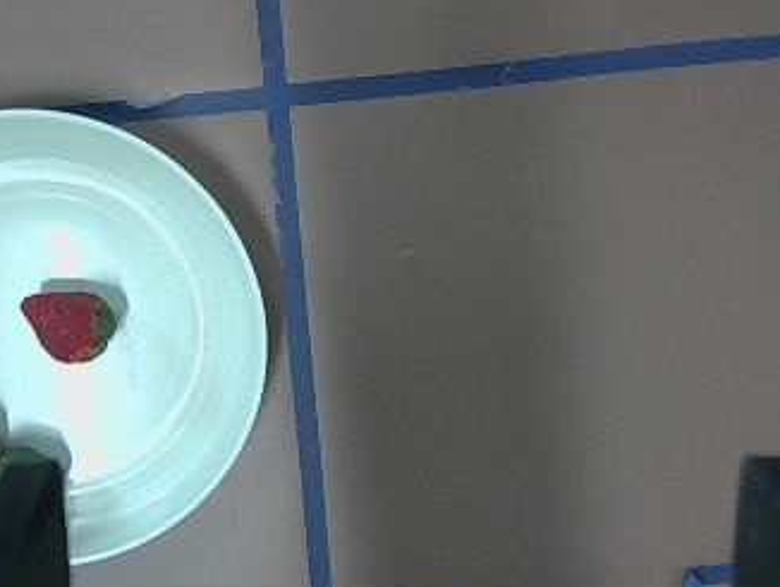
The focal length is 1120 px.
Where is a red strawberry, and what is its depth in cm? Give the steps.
Position in the image: (72, 327)
Edges: (32, 328), (116, 328)
Size in the image = 116 - 32 = 84 px
True size ~ 3.4 cm
Depth = focal length * true size / size in the image = 1120 * 3.4 / 84 = 45.3 cm
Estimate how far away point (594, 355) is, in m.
0.497
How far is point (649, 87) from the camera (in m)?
0.479
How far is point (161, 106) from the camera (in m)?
0.478
